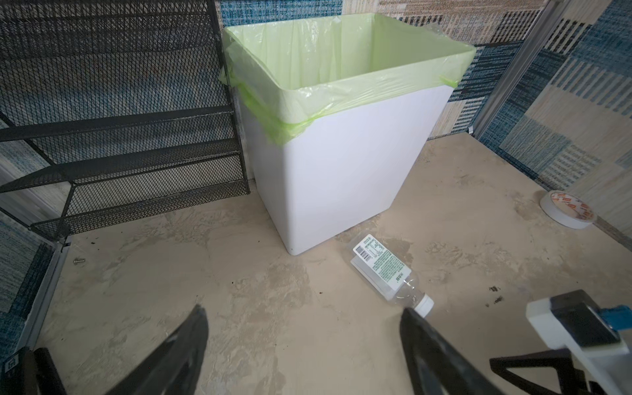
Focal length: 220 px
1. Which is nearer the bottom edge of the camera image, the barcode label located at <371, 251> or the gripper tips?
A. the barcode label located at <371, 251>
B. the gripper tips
B. the gripper tips
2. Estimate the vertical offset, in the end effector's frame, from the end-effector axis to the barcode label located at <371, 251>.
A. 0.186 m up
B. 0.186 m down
B. 0.186 m down
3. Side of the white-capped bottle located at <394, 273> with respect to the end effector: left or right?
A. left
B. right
B. right
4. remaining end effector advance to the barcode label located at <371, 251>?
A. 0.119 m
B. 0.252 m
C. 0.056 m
B. 0.252 m
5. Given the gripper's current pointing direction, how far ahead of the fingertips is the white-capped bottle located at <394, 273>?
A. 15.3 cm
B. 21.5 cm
B. 21.5 cm
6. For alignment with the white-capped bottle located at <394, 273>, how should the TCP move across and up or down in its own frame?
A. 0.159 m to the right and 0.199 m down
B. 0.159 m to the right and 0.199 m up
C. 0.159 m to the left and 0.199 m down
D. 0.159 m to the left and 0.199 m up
A. 0.159 m to the right and 0.199 m down
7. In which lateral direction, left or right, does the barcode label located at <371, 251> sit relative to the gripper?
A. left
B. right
B. right
